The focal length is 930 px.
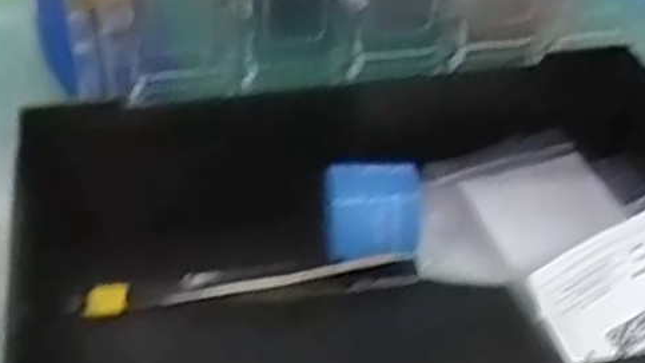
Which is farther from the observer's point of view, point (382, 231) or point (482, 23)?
point (482, 23)

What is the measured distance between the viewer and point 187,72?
37.0cm

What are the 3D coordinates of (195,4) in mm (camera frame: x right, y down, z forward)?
(-47, -66, 343)

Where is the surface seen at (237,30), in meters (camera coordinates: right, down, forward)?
(-0.033, -0.058, 0.357)

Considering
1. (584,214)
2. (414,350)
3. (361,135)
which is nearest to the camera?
(414,350)

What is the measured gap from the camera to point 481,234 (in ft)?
1.195

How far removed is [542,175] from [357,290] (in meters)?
0.094

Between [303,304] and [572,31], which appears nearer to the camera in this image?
[303,304]

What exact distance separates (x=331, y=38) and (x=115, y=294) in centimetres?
12.9

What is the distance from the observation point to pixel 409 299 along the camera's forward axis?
0.349 metres

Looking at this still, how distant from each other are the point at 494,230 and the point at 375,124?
0.123 m

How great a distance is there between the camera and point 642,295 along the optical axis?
1.013ft

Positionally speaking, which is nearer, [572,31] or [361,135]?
[572,31]

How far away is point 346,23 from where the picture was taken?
0.364 meters

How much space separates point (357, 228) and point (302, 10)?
0.284ft

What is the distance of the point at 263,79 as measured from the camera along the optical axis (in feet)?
1.235

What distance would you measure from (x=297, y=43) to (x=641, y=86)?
14.4cm

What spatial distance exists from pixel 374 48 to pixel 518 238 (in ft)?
0.311

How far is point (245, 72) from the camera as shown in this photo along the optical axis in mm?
373

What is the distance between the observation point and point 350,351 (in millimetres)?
339

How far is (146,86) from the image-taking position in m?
0.368

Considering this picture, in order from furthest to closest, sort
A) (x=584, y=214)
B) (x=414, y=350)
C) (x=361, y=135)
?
(x=361, y=135)
(x=584, y=214)
(x=414, y=350)

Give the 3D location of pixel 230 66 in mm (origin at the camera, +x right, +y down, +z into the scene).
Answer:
(-37, -46, 370)
